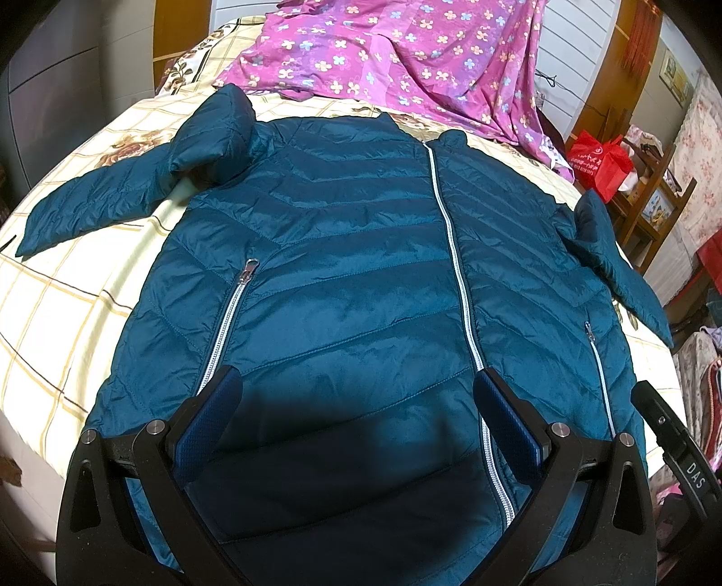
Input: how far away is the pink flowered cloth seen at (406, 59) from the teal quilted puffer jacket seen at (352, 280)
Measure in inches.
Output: 38.0 in.
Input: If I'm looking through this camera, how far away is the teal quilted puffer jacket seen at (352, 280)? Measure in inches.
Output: 7.9 in.
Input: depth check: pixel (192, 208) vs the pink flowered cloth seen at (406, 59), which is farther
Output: The pink flowered cloth seen at (406, 59).
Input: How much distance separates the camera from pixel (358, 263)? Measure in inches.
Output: 8.3 in.
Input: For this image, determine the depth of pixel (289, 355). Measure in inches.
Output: 6.3 in.
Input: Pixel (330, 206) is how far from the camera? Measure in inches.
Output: 10.2 in.
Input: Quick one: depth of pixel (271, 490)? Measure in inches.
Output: 4.3 in.
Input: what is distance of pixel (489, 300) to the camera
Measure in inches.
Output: 8.5 in.
